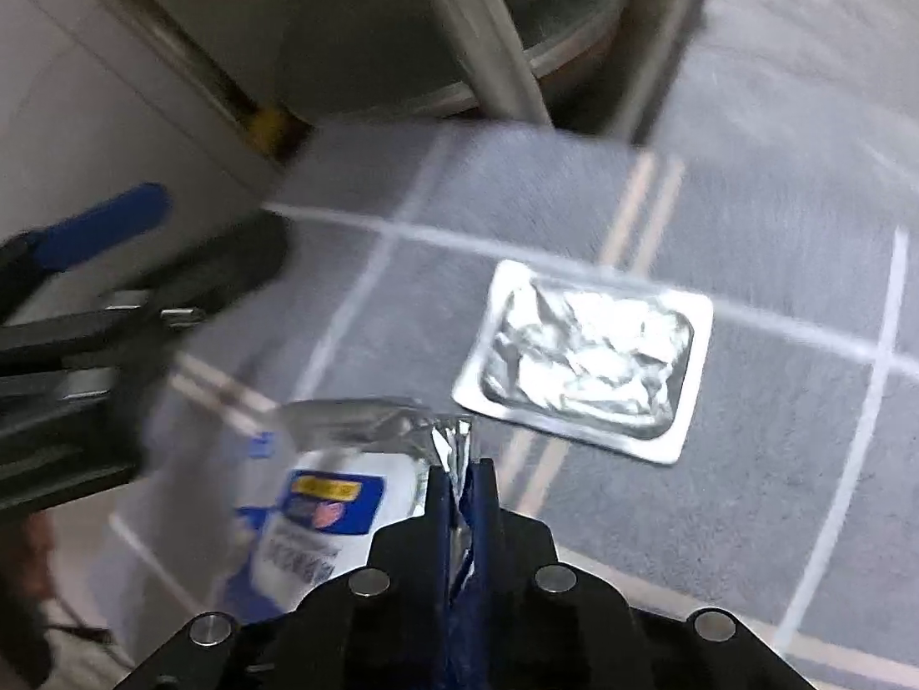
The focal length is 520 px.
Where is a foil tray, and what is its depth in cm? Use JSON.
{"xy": [592, 363], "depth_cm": 20.1}
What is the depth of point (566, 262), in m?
0.23
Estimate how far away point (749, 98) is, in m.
0.48
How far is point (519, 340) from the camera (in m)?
0.22
